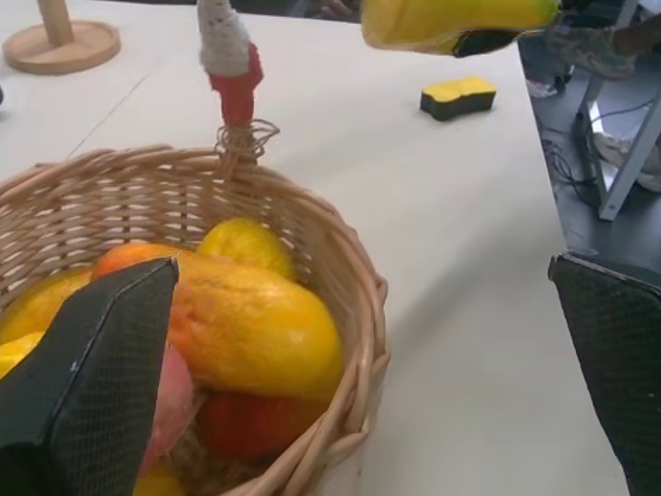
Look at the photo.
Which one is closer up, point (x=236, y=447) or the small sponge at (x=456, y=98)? Point (x=236, y=447) is nearer the lens.
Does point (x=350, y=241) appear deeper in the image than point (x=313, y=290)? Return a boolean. False
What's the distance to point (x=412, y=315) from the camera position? It's about 34.2 cm away.
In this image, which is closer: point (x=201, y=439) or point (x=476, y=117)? The closer one is point (x=201, y=439).
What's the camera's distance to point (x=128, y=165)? That's 28.0 cm.
